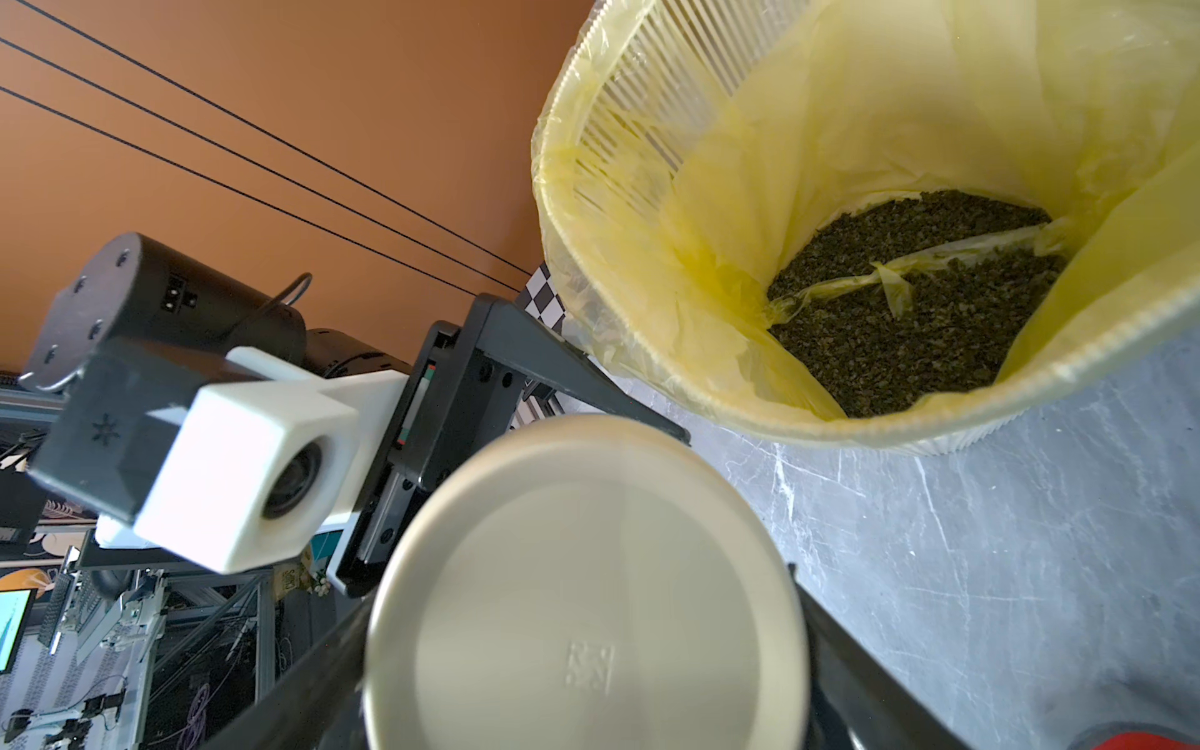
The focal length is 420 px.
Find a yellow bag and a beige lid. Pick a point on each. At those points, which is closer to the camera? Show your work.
Yellow bag: pixel (735, 120), depth ≈ 28.7 cm
Beige lid: pixel (585, 613), depth ≈ 7.2 cm
Comparison: 7.2 < 28.7
Closer: beige lid
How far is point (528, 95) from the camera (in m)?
0.566
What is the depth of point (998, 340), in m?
0.293
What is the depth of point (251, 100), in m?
0.440
